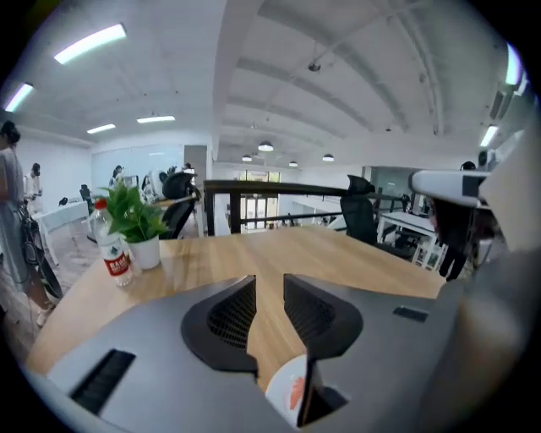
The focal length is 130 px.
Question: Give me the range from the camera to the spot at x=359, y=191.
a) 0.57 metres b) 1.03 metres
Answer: b

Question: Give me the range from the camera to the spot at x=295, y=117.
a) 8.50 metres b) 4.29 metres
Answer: b

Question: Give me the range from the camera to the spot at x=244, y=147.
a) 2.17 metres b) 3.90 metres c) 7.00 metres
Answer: c

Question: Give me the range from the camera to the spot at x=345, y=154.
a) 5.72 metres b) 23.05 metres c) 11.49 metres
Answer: a

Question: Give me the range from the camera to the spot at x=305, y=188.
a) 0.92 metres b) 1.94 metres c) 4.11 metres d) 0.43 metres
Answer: a

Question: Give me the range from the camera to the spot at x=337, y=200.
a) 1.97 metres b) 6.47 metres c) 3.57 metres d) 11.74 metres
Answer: b

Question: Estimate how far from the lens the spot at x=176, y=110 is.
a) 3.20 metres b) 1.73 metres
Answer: a

